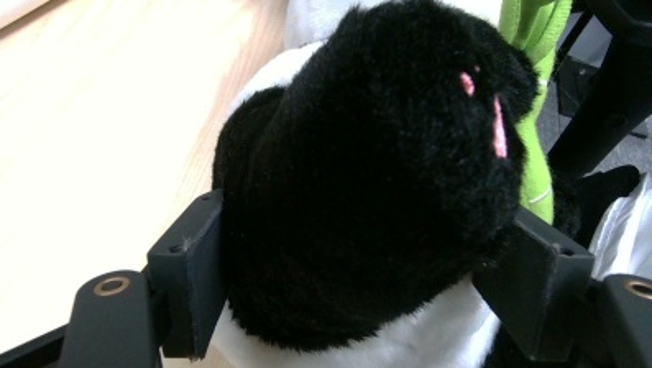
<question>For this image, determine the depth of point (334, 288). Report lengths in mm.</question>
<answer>Point (334, 288) sits about 68 mm away.</answer>
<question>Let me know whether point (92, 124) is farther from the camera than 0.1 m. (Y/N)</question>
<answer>Y</answer>
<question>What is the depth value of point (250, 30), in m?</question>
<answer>Its depth is about 0.29 m.</answer>
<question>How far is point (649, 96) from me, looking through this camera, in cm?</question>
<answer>Around 38 cm.</answer>
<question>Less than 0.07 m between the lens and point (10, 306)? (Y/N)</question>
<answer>N</answer>
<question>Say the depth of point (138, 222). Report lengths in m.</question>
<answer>I'd estimate 0.20 m.</answer>
